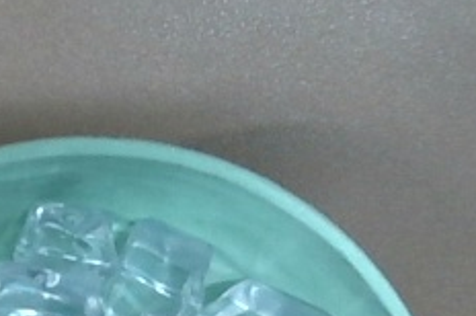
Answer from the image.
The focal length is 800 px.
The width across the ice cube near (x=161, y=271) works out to 20 millimetres.
